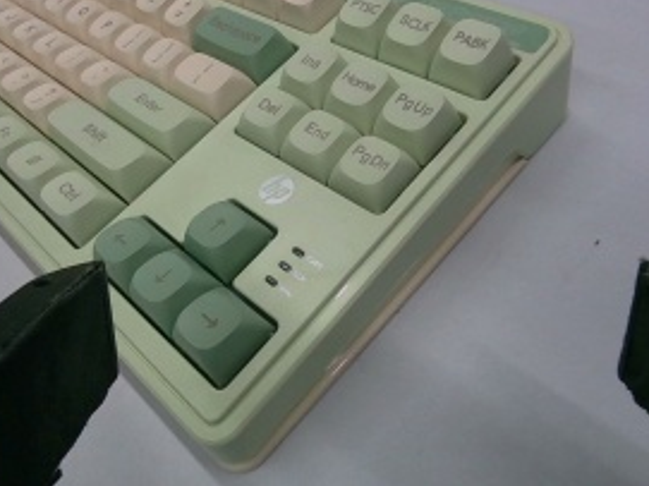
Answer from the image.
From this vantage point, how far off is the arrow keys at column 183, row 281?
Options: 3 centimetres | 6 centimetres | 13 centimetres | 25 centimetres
13 centimetres
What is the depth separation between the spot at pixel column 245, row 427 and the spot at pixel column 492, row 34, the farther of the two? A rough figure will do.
3 centimetres
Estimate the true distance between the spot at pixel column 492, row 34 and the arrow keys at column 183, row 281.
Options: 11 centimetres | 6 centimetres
11 centimetres
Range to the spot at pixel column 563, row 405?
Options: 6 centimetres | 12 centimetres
12 centimetres
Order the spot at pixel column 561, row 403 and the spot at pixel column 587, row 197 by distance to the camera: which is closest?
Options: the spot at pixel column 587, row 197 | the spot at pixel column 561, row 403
the spot at pixel column 561, row 403
